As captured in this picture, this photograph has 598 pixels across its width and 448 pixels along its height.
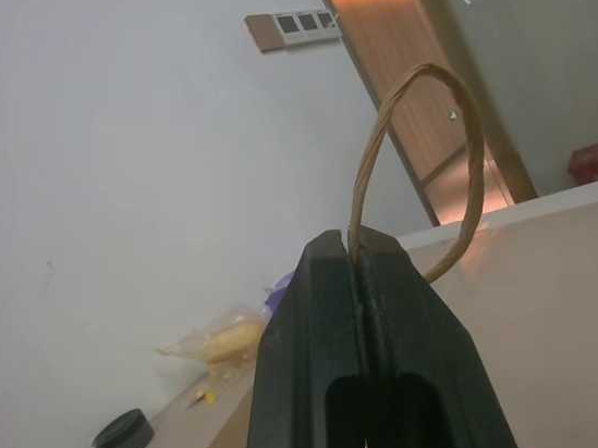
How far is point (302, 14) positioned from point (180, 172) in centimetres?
63.6

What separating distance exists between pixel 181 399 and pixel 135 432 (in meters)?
0.103

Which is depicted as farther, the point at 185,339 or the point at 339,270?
the point at 185,339

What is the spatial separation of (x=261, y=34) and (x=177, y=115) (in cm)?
31.9

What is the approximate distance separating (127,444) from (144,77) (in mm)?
616

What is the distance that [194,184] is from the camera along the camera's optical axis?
81.1 cm

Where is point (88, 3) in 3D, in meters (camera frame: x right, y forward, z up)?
(-0.384, 0.785, 0.404)

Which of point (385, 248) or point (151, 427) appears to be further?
point (151, 427)

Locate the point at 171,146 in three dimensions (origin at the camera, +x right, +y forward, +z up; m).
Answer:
(-0.236, 0.805, 0.146)

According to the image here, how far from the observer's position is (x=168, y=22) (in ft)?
2.815

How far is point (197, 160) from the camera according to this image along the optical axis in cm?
82.7

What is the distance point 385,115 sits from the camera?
86 mm

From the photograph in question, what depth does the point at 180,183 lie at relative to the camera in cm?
79.7

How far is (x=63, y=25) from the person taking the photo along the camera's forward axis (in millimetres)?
766

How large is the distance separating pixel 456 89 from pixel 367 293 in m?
0.044

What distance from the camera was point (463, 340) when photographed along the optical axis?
64mm

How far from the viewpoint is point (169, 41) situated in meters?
0.850

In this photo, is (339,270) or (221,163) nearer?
(339,270)

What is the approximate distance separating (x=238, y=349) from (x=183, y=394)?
134 millimetres

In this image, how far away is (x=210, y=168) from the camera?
0.839 m

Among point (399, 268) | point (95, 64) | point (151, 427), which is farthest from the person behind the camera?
point (95, 64)

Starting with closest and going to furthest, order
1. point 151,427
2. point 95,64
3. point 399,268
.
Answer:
point 399,268 → point 151,427 → point 95,64

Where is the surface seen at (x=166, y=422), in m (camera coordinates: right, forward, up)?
(-0.188, 0.613, -0.282)
